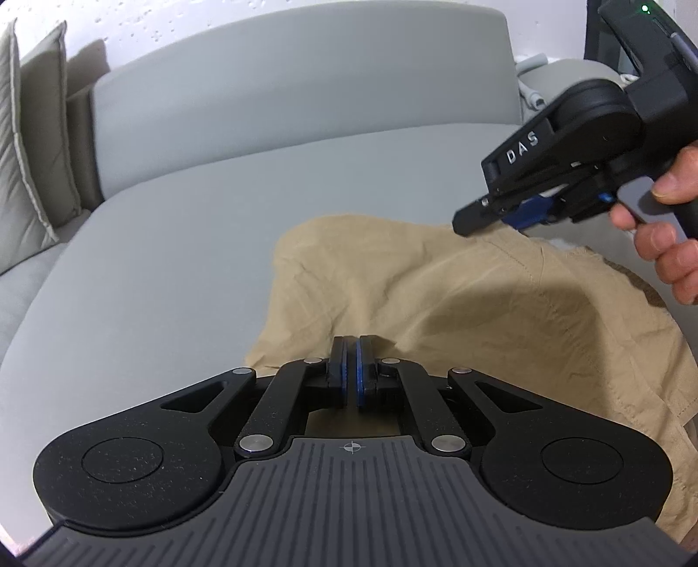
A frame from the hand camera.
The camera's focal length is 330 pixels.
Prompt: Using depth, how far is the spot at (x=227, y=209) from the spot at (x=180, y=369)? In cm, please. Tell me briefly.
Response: Around 21.7 centimeters.

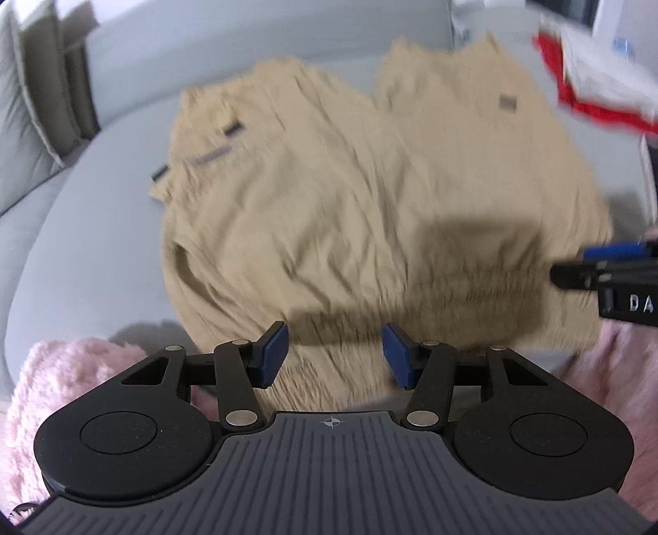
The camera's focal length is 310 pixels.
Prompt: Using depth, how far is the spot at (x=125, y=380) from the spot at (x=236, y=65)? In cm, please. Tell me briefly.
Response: Around 67.1 centimeters.

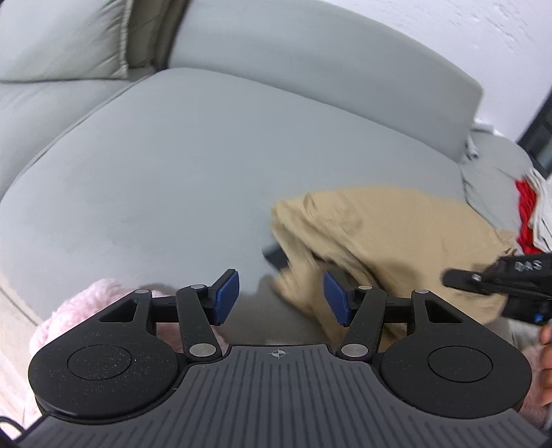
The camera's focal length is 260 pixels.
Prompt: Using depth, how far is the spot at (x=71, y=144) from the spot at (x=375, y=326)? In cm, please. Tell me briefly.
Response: Around 45.0 centimeters.

